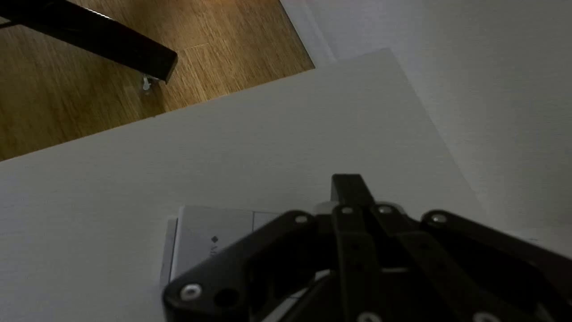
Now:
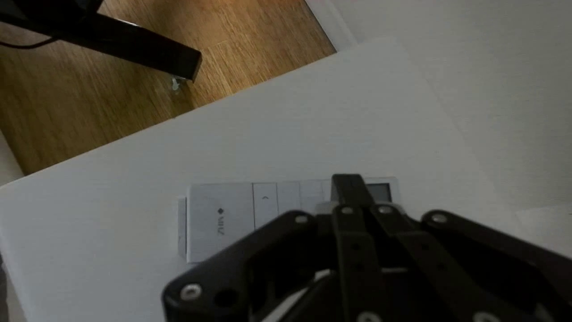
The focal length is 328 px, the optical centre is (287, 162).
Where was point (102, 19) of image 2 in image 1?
[70, 6]
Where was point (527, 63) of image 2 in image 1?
[497, 93]
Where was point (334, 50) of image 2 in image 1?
[312, 65]
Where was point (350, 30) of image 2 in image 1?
[330, 46]
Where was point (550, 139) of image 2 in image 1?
[515, 167]
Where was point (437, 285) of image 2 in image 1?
on the gripper
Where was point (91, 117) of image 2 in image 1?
[49, 111]
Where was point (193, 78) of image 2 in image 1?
[166, 78]
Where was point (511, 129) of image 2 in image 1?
[479, 155]
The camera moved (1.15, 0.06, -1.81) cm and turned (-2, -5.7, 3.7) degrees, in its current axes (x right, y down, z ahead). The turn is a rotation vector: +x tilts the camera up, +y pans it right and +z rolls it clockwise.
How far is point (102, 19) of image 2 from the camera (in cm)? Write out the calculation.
Same point in image 1: (70, 6)
Lens distortion: small
Without the rotation = (70, 6) rotated by (2, 5.7, -3.7) degrees = (102, 14)
Disparity in y = 14 - 19 = -5 px, too small to triangulate
Depth by eye ≈ 70.6 cm
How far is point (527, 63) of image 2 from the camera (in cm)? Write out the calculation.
Same point in image 1: (497, 93)
Lens distortion: small
Without the rotation = (497, 93) rotated by (2, 5.7, -3.7) degrees = (543, 60)
Disparity in x = 543 - 527 = 16 px
Pixels from centre = 543 - 287 = 256 px
Depth = (focal length · move right - pixels from centre · move ahead) / disparity = (328 · 1.15 - 256 · (-1.81)) / 16 = (377.2 - (-463.36)) / 16 = 840.56 / 16 = 52.5 cm
